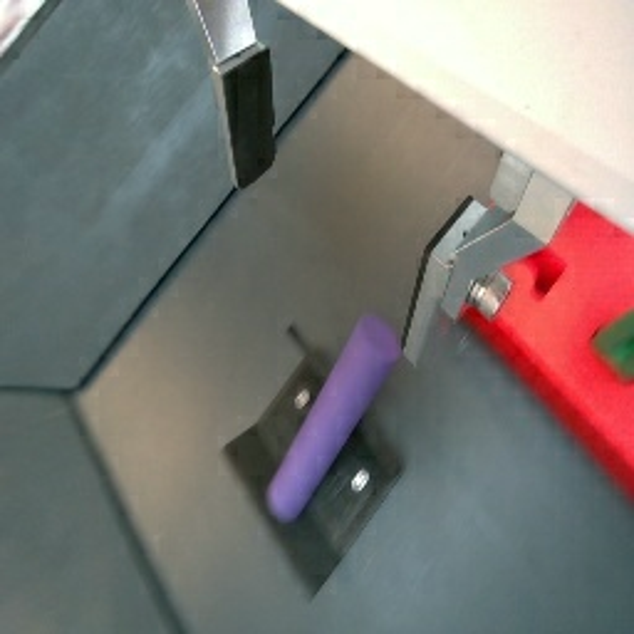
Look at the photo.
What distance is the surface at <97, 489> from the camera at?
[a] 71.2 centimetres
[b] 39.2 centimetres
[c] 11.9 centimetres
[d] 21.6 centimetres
b
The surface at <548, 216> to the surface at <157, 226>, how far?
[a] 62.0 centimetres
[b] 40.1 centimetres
b
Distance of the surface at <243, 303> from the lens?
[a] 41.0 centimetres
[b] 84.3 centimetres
a
